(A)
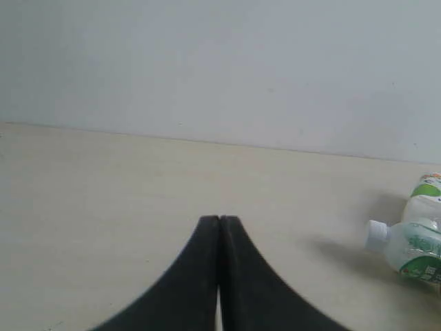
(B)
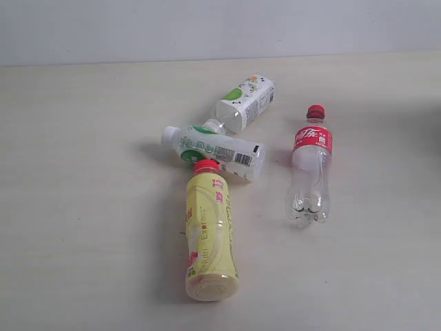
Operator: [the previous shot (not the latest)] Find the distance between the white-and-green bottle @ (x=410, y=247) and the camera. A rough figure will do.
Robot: Maybe 378 millimeters.
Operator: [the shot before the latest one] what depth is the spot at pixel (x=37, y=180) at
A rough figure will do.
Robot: It's about 520 millimeters away.
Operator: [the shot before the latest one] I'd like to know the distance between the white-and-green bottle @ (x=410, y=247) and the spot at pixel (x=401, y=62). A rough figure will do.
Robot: Close to 420 millimeters.
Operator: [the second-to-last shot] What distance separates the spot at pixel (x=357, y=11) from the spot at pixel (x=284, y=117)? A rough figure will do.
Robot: Around 232 millimeters, point to point.
